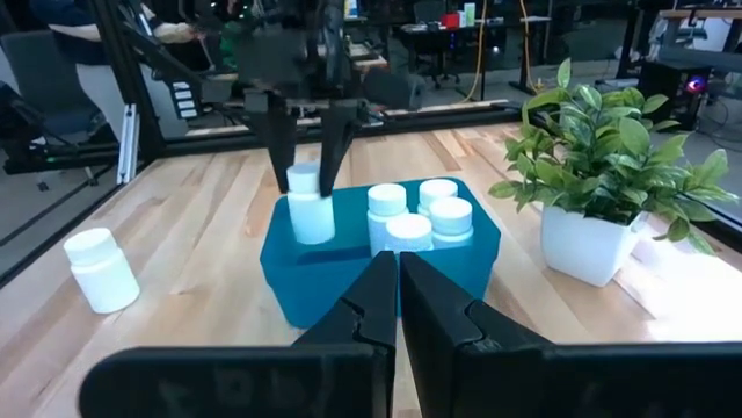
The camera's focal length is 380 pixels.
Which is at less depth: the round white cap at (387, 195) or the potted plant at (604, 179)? The potted plant.
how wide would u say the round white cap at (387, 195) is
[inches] 1.4 in.
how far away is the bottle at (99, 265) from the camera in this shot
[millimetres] 329 mm.
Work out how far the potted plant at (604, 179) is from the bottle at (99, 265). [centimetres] 41.9 cm.
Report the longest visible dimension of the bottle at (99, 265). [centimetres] 7.8 cm.
